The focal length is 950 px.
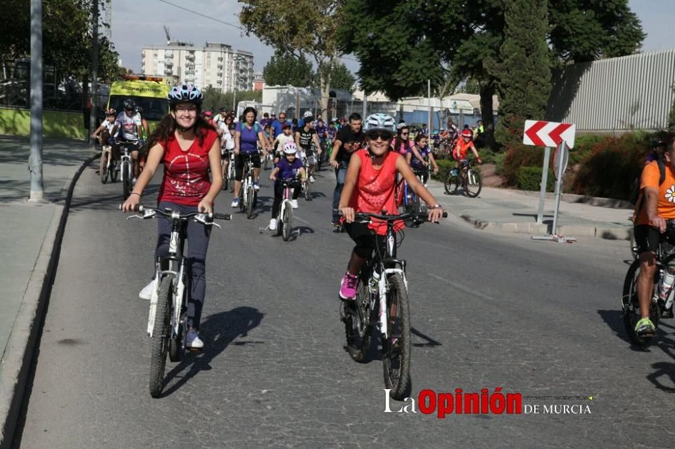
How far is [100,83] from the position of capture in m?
61.3

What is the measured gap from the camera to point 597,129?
3384cm

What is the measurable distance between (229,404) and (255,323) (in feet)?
7.92

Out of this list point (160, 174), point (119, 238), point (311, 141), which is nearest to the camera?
point (119, 238)

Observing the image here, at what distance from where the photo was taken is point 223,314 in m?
8.34

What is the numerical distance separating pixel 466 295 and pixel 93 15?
1174 inches

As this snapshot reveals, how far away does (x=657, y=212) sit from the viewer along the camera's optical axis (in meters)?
7.42

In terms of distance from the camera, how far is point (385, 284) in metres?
5.90

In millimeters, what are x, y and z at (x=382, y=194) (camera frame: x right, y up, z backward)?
(311, 208, -6559)

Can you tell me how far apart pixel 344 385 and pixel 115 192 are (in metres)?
15.4

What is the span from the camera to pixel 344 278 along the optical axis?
6746 mm

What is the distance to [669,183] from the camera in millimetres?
7480

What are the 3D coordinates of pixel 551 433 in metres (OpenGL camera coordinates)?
(1.17, -1.15, -5.21)

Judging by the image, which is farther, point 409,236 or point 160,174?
point 160,174

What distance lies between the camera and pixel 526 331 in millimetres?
8008

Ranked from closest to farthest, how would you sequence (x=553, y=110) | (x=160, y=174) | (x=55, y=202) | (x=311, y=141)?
(x=55, y=202) < (x=311, y=141) < (x=160, y=174) < (x=553, y=110)

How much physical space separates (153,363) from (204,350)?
4.36 ft

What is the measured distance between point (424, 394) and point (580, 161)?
840 inches

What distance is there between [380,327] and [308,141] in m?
17.1

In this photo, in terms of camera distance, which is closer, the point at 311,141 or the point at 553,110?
the point at 311,141

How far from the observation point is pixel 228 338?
7383 millimetres

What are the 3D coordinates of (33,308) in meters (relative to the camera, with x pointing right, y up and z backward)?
(-2.42, -0.67, -7.53)
